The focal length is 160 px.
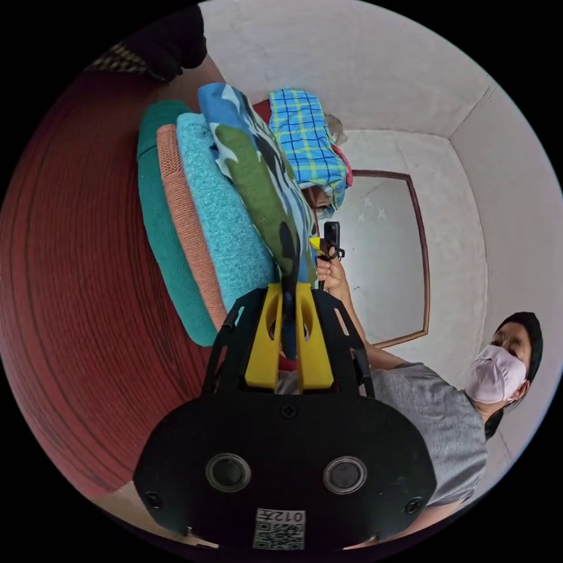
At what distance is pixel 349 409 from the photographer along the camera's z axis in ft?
0.15

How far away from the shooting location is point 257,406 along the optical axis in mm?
48

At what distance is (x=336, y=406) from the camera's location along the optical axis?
0.154 feet

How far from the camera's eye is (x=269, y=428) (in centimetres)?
4.1

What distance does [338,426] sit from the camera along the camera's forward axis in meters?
0.04

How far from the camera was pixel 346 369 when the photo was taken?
66 millimetres

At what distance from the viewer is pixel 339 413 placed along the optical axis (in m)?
0.04
